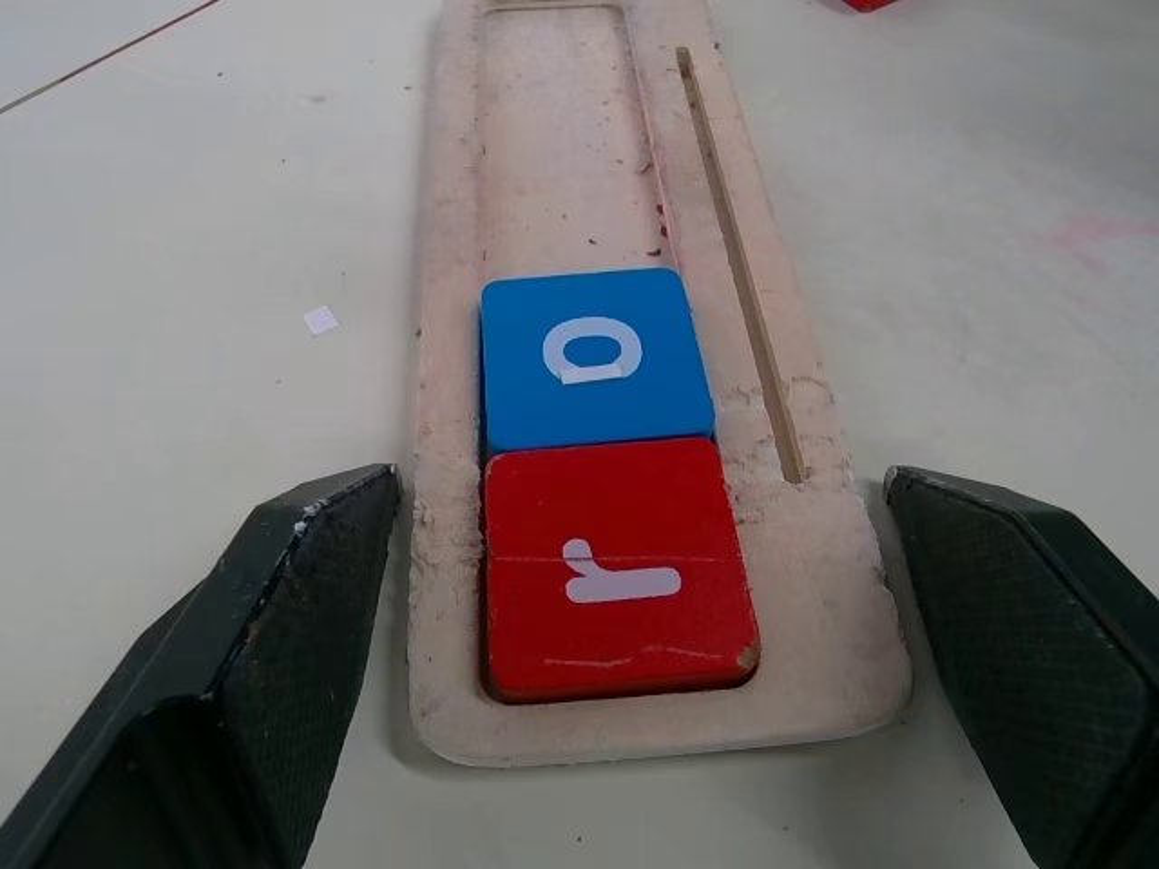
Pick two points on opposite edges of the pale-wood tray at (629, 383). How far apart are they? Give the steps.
Actual size ≈ 6.1 cm
Endpoints: (419, 383), (826, 383)
Size in the image = 826 - 419 = 407 px
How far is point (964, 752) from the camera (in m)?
0.09
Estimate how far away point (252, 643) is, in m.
0.06
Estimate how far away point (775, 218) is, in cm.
12.3
